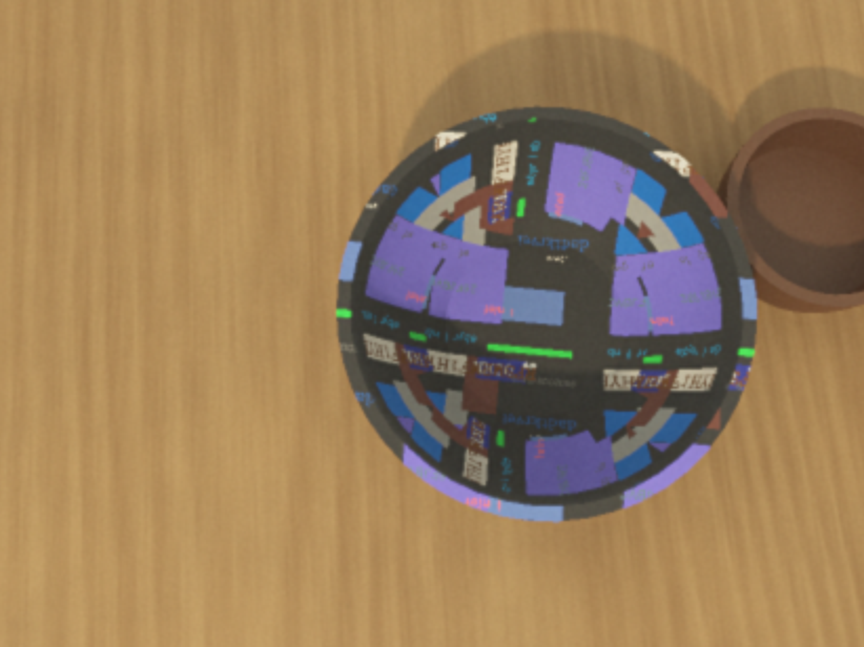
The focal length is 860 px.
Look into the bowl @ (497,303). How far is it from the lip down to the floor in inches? 2.3
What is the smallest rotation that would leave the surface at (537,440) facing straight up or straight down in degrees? 47
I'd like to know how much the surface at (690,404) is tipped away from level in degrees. 67
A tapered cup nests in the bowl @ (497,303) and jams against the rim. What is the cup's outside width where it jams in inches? 5.6
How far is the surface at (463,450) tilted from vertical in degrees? 32
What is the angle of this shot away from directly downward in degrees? 9
